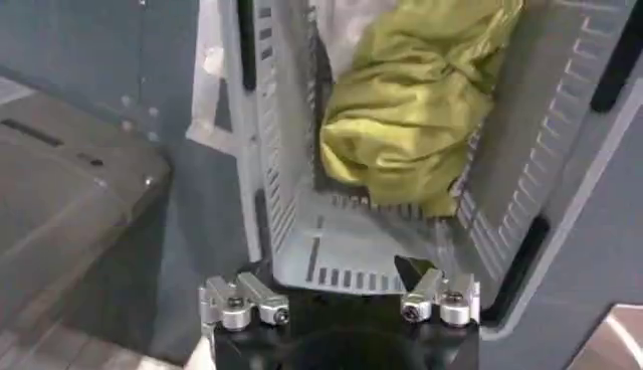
Is the grey slotted crate at (302, 231) at less than 30 cm from the camera? Return JSON.
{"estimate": false}

Pick the farther one: point (194, 87) or point (616, 328). Return JSON.
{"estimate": "point (616, 328)"}

For point (429, 139) and point (225, 159), whose distance to the camera is larger? Return JSON.
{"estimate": "point (225, 159)"}

Is the separation between point (436, 145) and the camera under 90 cm? Return JSON.
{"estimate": true}

Estimate the real-world distance between point (616, 328) and point (473, 46). Report lengths in centimeters. Roughly is fine. Return JSON.
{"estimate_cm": 82}

Tell me how far into the scene point (421, 105) sits, measured from the camera. Report lengths in centimeters. Roughly is fine. Return JSON.
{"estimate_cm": 41}

